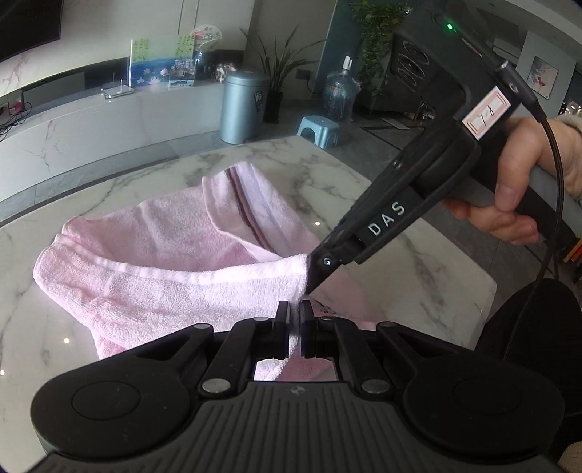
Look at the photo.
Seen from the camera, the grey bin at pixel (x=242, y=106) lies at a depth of 1270 millimeters.
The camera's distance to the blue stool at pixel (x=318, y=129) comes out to 1520 millimeters.
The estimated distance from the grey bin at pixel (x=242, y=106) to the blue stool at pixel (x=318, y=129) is 485 millimeters.
